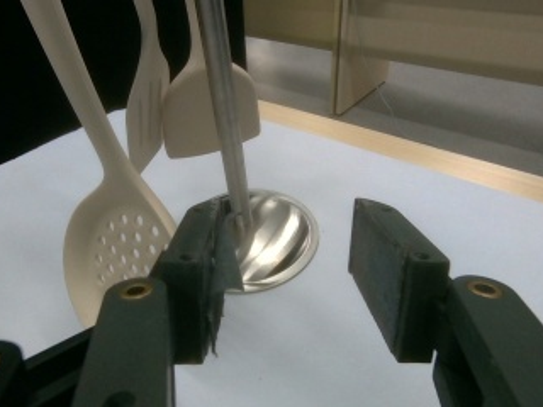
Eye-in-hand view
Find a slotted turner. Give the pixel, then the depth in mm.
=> 146,102, 287 mm
